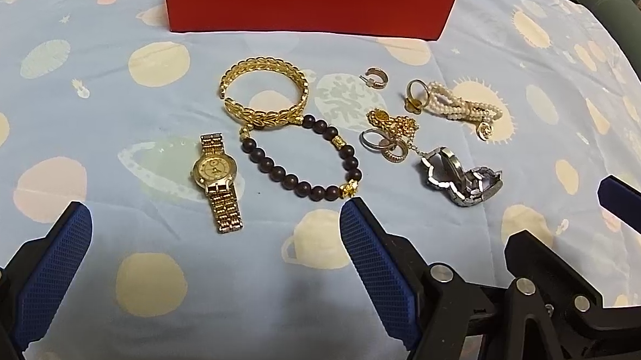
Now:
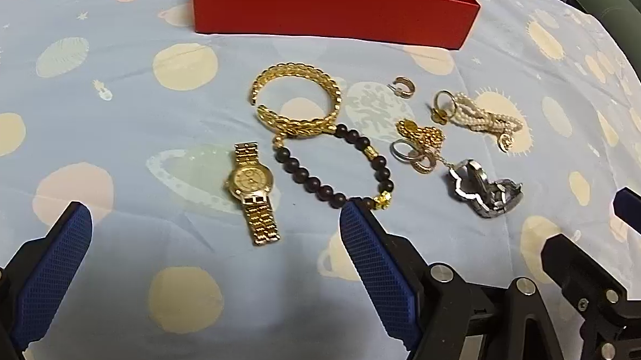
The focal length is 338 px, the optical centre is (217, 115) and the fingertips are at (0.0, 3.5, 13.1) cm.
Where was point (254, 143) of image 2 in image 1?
[219, 134]
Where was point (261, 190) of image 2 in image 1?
[224, 178]
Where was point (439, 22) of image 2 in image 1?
[415, 13]
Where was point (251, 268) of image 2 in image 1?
[215, 254]
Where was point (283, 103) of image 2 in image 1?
[251, 96]
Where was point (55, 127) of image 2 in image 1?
[36, 124]
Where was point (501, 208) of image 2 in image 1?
[478, 196]
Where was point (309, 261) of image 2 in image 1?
[272, 248]
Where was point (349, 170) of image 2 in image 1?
[315, 159]
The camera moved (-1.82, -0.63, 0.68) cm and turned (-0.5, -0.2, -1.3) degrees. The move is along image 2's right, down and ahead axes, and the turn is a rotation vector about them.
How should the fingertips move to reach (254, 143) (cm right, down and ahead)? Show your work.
In image 1: (219, 134)
Lens distortion: small
Corrected for the turn = (219, 134) rotated by (0.5, 0.2, 1.3) degrees = (220, 131)
Shift in x = 220 - 254 = -34 px
Pixels from centre = 220 - 217 = 3 px
Depth = (focal length * move right - pixels from centre * move ahead) / shift = (338 * (-1.82) - 3 * 0.68) / (-34) = (-615.16 - 2.04) / (-34) = -617.2 / (-34) = 18.2 cm
Right of the camera = (x - centre x) * depth / focal length = (254 - 217) * 18.2 / 338 = 2.0 cm
Down from the camera = (y - centre y) * depth / focal length = (143 - 115) * 18.2 / 338 = 1.5 cm
Offset = (right, down, depth) - fingertips = (2.0, 1.5, 18.2) - (0.0, 3.5, 13.1) = (2.0, -2.0, 5.1) cm
Would the fingertips close on that exact spot? no
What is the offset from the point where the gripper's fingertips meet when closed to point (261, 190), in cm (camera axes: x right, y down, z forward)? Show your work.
In image 1: (224, 178)
Lens distortion: small
Corrected for the turn = (224, 178) rotated by (0.5, 0.2, 1.3) degrees = (224, 175)
Shift in x = 224 - 261 = -37 px
Pixels from centre = 224 - 217 = 7 px
Depth = (focal length * move right - pixels from centre * move ahead) / shift = (338 * (-1.82) - 7 * 0.68) / (-37) = (-615.16 - 4.76) / (-37) = -619.92 / (-37) = 16.8 cm
Right of the camera = (x - centre x) * depth / focal length = (261 - 217) * 16.8 / 338 = 2.2 cm
Down from the camera = (y - centre y) * depth / focal length = (190 - 115) * 16.8 / 338 = 3.7 cm
Offset = (right, down, depth) - fingertips = (2.2, 3.7, 16.8) - (0.0, 3.5, 13.1) = (2.2, 0.2, 3.7) cm
Would the fingertips close on that exact spot? no
